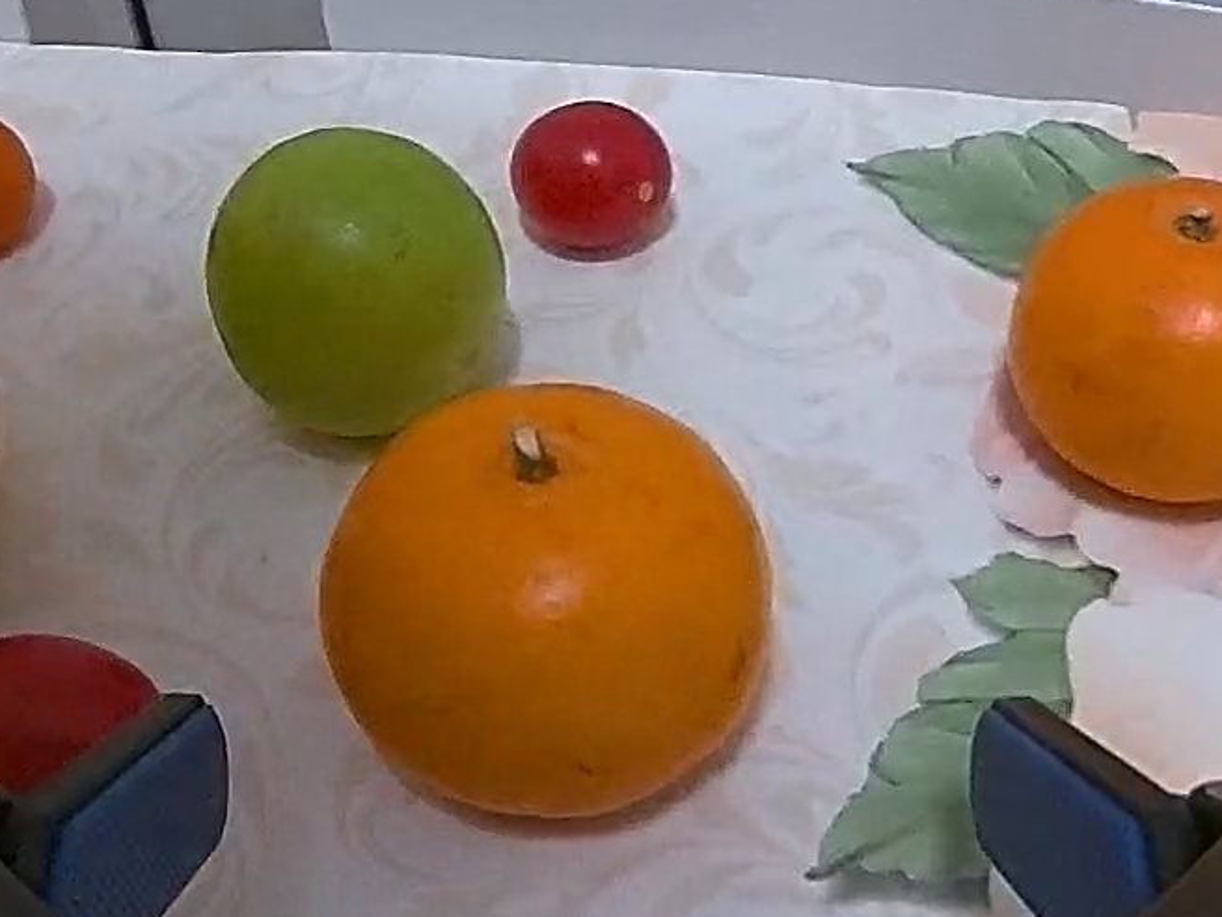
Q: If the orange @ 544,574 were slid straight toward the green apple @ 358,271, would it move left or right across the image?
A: left
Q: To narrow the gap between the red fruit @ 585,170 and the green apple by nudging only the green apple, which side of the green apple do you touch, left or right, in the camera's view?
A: left
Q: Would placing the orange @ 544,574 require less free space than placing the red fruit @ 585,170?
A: no
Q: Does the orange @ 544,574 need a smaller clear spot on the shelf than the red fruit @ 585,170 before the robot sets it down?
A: no
